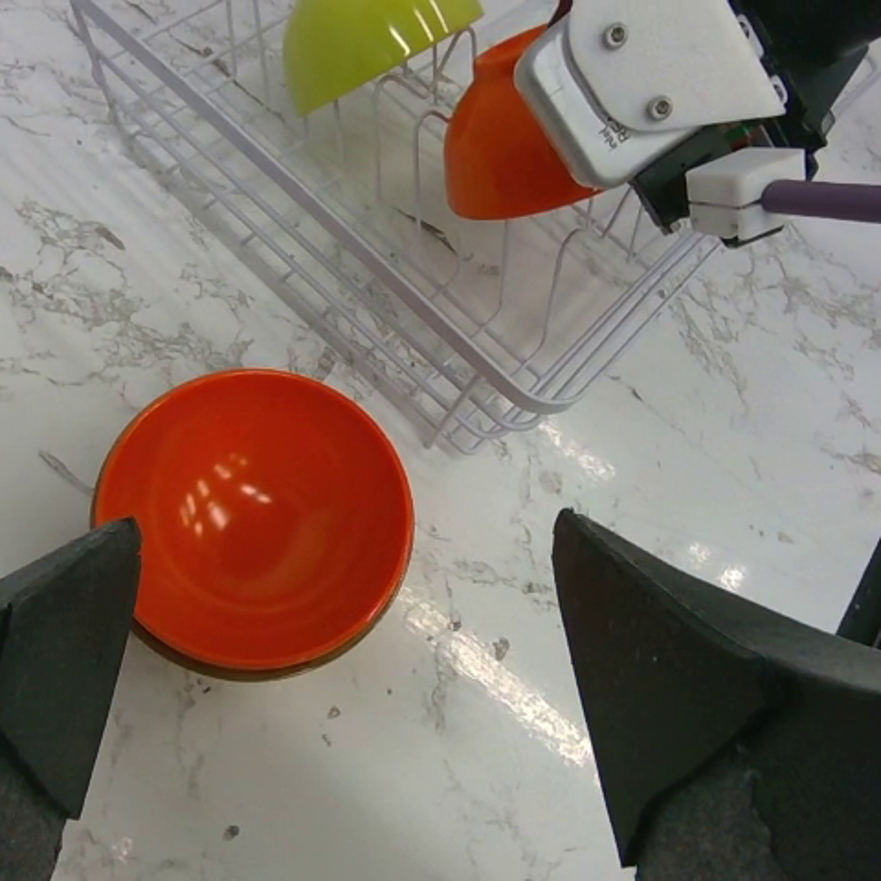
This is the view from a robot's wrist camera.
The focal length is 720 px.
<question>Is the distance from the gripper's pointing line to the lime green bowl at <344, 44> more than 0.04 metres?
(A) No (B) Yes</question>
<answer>(A)</answer>
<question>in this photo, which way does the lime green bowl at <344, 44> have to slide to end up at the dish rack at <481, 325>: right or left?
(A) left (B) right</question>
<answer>(B)</answer>
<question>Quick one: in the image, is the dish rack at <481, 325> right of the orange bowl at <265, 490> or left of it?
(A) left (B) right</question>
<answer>(B)</answer>
